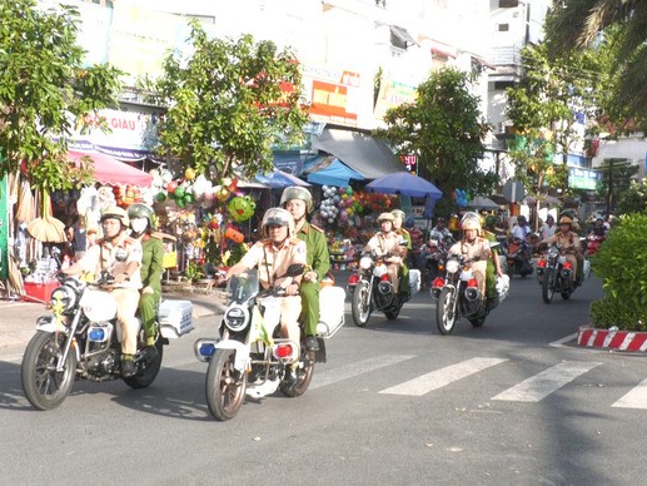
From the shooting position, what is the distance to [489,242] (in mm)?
17432

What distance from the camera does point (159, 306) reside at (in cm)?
998

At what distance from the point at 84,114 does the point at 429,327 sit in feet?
19.6

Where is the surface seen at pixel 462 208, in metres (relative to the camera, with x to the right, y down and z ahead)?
(4.51, -1.12, 37.82)

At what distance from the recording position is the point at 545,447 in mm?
7939

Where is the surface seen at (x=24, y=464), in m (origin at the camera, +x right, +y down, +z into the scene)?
(-1.84, 1.36, 7.09)

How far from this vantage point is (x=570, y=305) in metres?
21.4

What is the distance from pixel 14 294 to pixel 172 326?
10.1 metres

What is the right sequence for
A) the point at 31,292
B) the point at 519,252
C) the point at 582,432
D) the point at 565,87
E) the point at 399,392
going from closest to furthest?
the point at 582,432
the point at 399,392
the point at 31,292
the point at 519,252
the point at 565,87

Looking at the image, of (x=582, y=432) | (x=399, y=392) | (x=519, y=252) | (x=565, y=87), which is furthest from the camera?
(x=565, y=87)

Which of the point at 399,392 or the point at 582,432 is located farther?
the point at 399,392

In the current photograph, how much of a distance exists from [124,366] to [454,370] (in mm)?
4008

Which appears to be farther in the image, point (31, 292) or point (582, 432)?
point (31, 292)

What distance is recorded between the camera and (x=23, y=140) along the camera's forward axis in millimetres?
14287

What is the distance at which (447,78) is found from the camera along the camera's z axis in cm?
3460

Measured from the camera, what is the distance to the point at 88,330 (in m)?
9.19

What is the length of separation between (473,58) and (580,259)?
76.2 ft

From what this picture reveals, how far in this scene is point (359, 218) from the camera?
31360 mm

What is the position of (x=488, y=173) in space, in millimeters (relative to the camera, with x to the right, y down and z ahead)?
(5142, -2163, 36276)

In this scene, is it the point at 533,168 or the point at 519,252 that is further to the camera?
the point at 533,168

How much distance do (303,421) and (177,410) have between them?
1.07 m

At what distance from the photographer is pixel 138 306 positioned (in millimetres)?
9775

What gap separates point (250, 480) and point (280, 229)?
3.33 m
